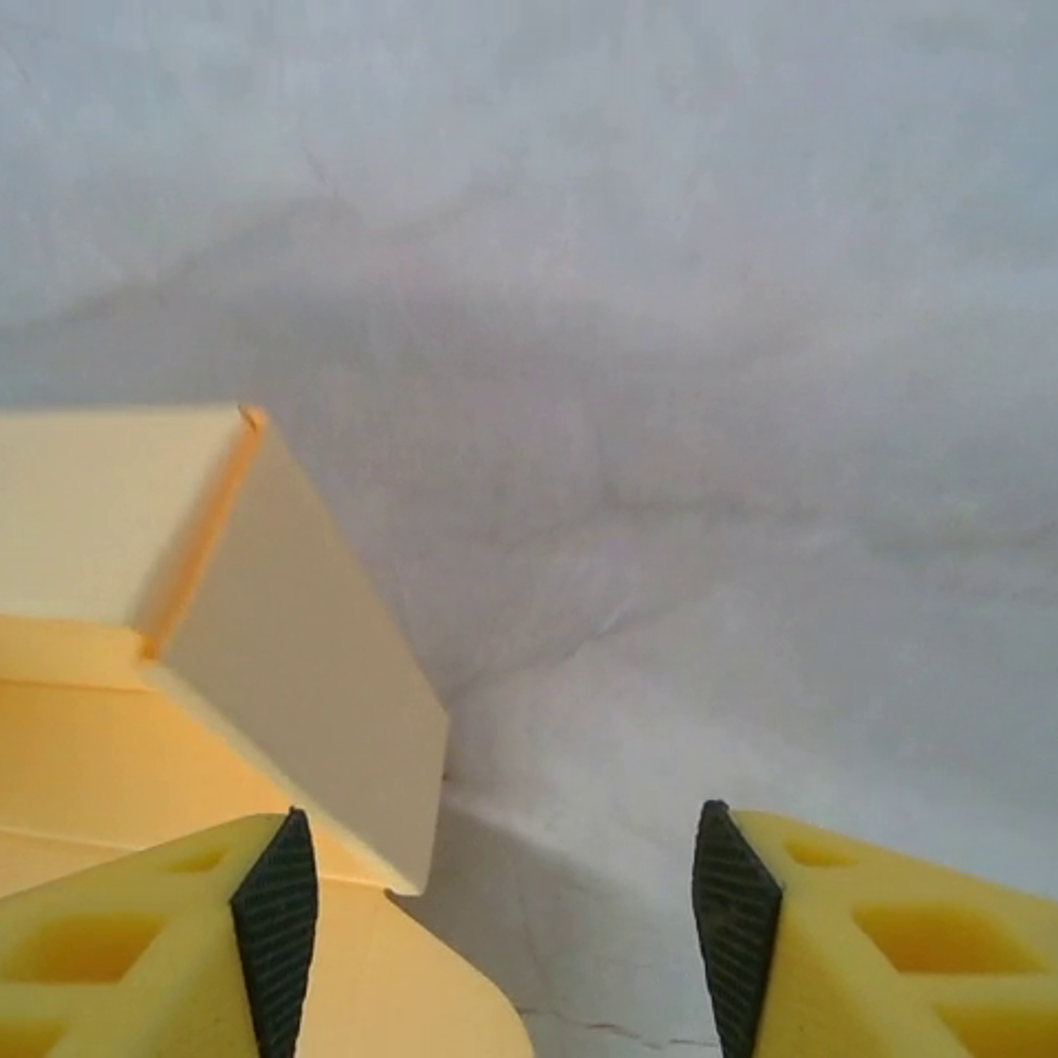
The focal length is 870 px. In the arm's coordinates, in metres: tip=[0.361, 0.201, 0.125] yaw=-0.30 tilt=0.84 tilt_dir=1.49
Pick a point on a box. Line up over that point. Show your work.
Box: pixel (18, 519)
Spot straight below the gripper: (620, 855)
Error right in the image ≈ -0.067 m
Error up in the image ≈ 0.044 m
Image right, in the arm's axes = (cos(yaw), sin(yaw)) = (cos(-0.30), sin(-0.30)) = (0.955, -0.296)
Image up, in the arm's axes = (-sin(yaw), cos(yaw)) = (0.296, 0.955)
Move = error right × image right + error up × image up = -0.067 × (0.955, -0.296) + 0.044 × (0.296, 0.955) = (-0.051, 0.062) m
Goal = tip + move = (0.361, 0.201) + (-0.051, 0.062) = (0.310, 0.263) m
Length of the move = √((-0.051)² + 0.062²) = 0.080 m
Already lined up (within 0.02 m)? 0.080 ≥ 0.02, so no
